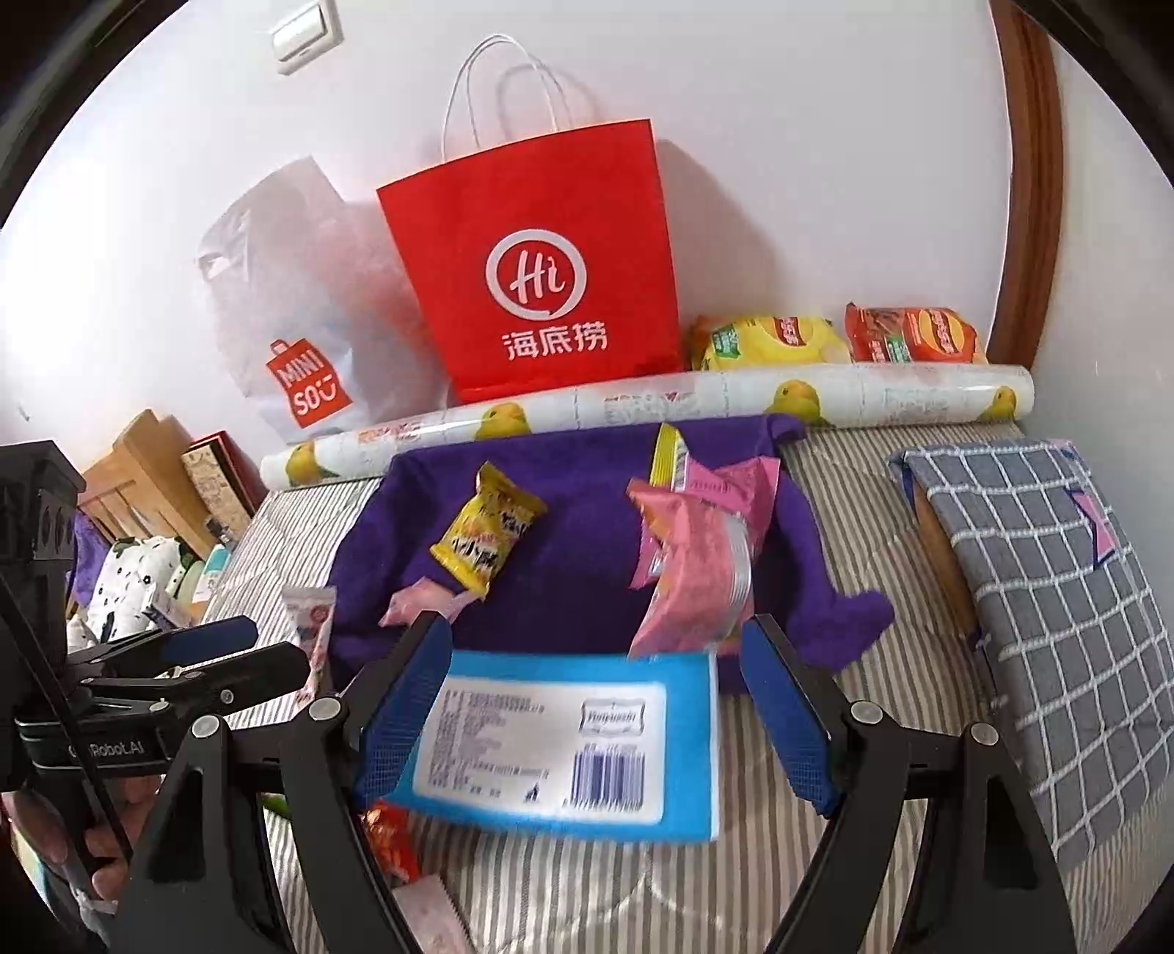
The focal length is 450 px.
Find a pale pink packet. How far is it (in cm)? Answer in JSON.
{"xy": [703, 588], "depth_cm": 19.8}
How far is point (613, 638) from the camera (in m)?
0.272
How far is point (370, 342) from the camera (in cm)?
37.6
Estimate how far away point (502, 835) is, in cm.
19.4
